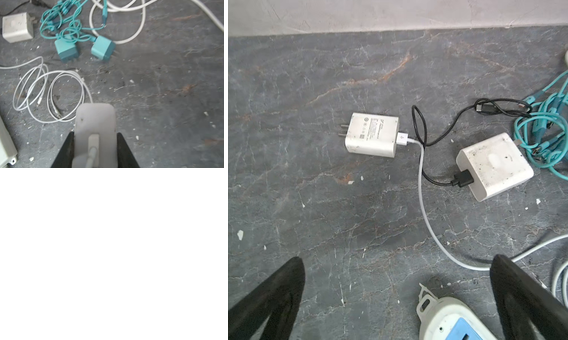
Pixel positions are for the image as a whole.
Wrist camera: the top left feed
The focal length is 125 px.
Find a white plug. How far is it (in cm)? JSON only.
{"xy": [95, 117], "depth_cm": 8.7}
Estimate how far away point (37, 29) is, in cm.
31.9
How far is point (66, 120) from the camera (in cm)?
25.5
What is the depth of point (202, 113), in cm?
25.7
